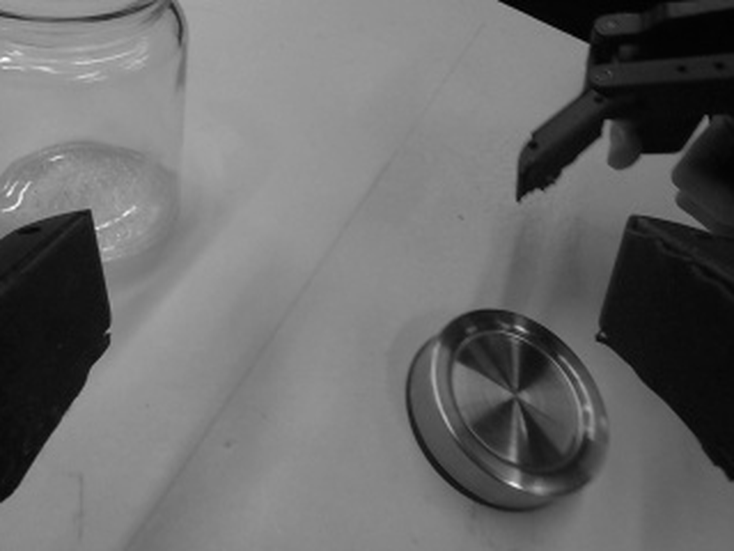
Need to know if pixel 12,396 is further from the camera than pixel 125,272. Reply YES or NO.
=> NO.
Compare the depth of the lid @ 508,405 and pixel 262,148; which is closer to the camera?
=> The lid @ 508,405.
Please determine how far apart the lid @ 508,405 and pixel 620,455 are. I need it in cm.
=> 6.3 cm.
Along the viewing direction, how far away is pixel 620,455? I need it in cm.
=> 21.0 cm.
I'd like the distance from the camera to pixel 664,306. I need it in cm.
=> 7.8 cm.
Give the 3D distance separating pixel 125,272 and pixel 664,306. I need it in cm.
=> 17.4 cm.
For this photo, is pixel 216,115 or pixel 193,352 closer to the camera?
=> Pixel 193,352.
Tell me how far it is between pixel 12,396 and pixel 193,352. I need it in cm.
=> 11.6 cm.
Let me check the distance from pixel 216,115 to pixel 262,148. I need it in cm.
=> 3.1 cm.
